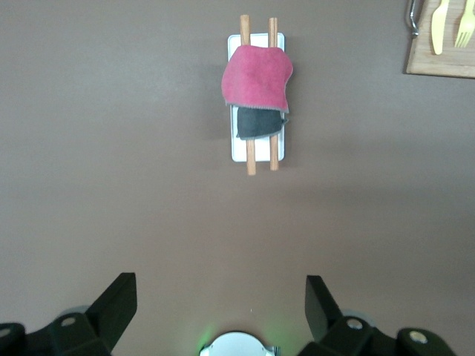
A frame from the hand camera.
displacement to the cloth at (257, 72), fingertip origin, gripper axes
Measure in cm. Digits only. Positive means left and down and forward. [-3.7, -20.2, 28.8]
